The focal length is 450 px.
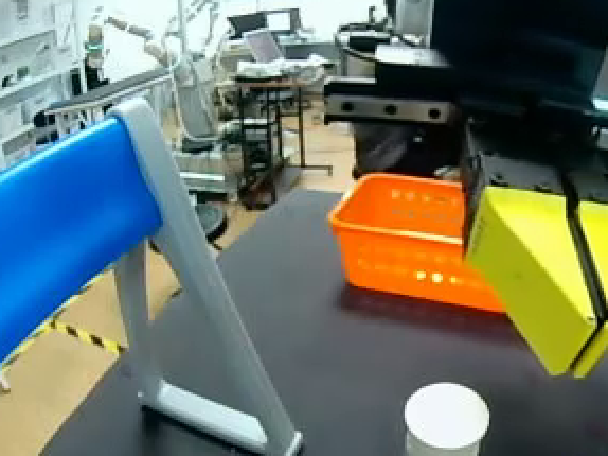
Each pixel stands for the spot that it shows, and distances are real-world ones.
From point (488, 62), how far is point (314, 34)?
570.8 centimetres

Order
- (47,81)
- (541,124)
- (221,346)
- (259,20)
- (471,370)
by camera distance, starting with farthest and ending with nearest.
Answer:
(259,20) > (47,81) > (471,370) > (221,346) > (541,124)

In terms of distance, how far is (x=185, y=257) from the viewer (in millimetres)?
257

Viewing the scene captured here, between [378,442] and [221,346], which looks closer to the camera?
[221,346]

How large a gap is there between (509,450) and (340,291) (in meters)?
0.27

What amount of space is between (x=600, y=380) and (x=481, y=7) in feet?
1.26

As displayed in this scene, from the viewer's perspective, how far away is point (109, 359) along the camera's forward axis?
1575 mm

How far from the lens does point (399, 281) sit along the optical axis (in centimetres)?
49.3

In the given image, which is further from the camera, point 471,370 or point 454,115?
point 471,370

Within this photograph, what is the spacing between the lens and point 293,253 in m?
0.61

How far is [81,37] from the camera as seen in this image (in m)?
4.17

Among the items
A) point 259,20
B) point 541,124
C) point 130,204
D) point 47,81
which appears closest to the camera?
point 541,124

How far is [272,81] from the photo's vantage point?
7.268 ft

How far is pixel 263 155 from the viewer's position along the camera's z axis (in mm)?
2811

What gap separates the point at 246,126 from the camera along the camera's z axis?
2.77 m

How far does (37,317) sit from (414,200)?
490 millimetres

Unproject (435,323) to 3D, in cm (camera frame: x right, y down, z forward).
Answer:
(13.8, 10.0, 45.3)

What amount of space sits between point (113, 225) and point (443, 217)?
45.2cm

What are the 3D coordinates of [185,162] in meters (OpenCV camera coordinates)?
(-0.736, -0.416, 2.699)

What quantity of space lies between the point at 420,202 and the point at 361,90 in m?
0.45

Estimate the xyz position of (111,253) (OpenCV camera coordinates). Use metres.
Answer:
(-0.100, 0.009, 0.219)

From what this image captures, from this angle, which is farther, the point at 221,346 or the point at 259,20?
the point at 259,20

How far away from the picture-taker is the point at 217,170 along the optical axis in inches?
103.04
